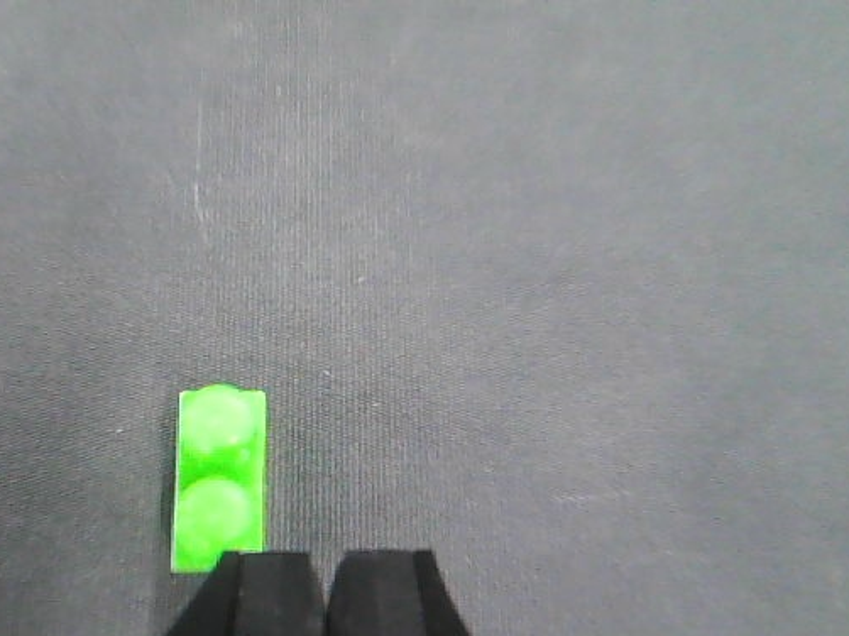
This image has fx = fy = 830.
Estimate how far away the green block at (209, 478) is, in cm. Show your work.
Actual span ≈ 3.0 cm
Edges: (177, 477), (263, 480)
Span in the image = √((263 − 177)² + (480 − 477)²) = 86 px
Distance from the camera = focal length × actual span / span in the image = 830 × 3.0 / 86 = 29.0 cm
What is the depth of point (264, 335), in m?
0.34
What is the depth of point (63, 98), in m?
0.37
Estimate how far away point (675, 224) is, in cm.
35.8
